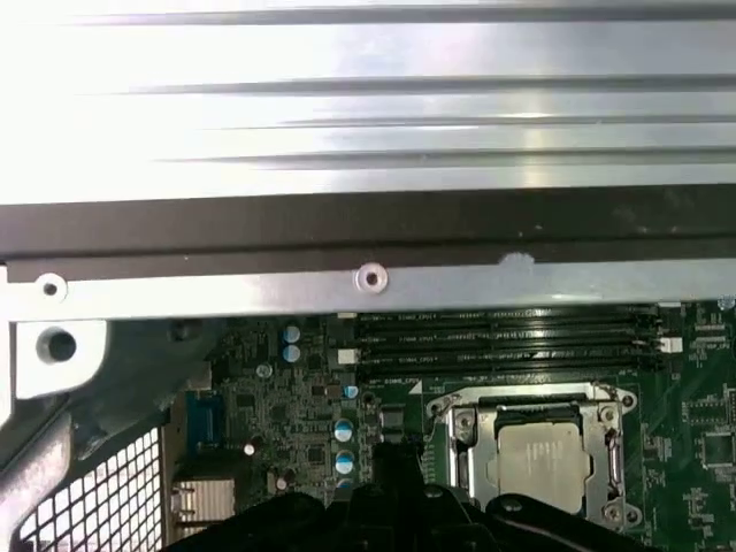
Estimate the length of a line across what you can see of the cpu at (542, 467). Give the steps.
True size ≈ 4.4 cm
Edges: (498, 467), (590, 467)
Size in pixels = 590 - 498 = 92 px
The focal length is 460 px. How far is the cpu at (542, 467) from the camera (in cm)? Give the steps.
Depth = focal length × true size / size in pixels = 460 × 4.4 / 92 = 22.0 cm
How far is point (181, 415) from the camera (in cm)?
20.1
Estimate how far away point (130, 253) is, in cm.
7.1
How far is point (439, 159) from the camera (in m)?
0.246
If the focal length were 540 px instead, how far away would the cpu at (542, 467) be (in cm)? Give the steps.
Depth = focal length × true size / size in pixels = 540 × 4.4 / 92 = 25.8 cm
